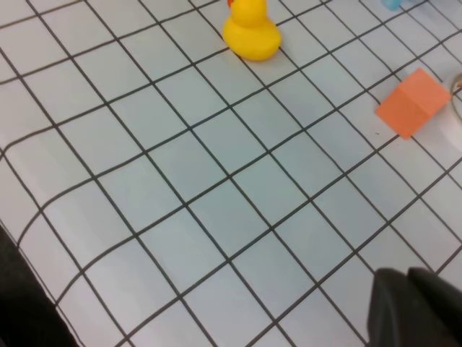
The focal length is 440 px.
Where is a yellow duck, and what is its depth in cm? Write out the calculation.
Pixel: (253, 36)
Endpoints: (223, 30), (278, 30)
Size in pixels = 278 - 223 = 55 px
True size ≈ 4.6 cm
Depth = focal length · true size / size in pixels = 440 · 4.6 / 55 = 36.8 cm
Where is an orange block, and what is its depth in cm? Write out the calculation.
Pixel: (419, 97)
Endpoints: (396, 88), (429, 119)
Size in pixels = √((429 - 396)² + (119 - 88)²) = 45 px
True size ≈ 3.5 cm
Depth = focal length · true size / size in pixels = 440 · 3.5 / 45 = 34.2 cm
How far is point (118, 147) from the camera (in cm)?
30.6
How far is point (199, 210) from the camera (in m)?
0.299
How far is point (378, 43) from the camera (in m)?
0.422
